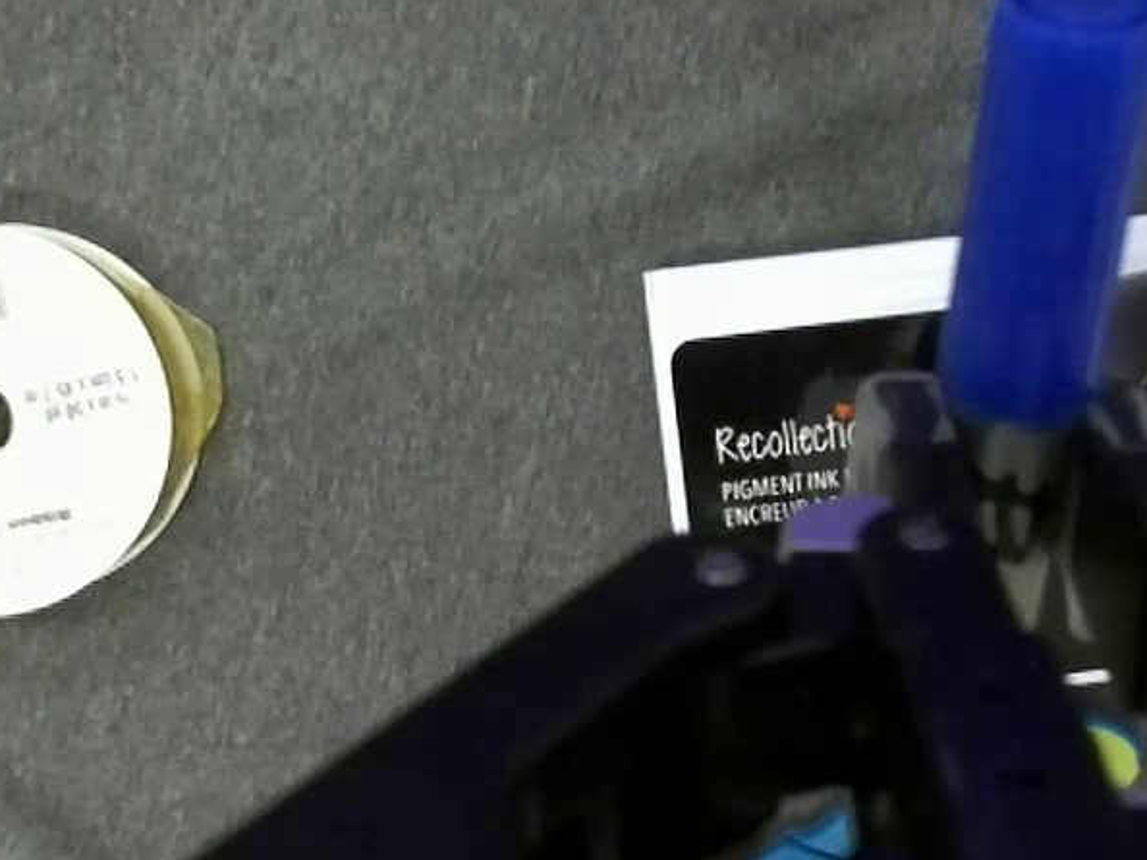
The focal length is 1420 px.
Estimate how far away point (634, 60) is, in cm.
37.7
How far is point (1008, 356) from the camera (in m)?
0.158
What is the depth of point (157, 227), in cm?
37.5
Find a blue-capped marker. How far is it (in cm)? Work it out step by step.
Position in the image: (1051, 200)
Endpoints: (967, 183), (1129, 211)
Span in pixels = sqrt((1129 - 967)^2 + (211 - 183)^2) = 164 px
Actual span ≈ 1.7 cm
Depth = focal length * actual span / span in pixels = 1420 * 1.7 / 164 = 14.7 cm
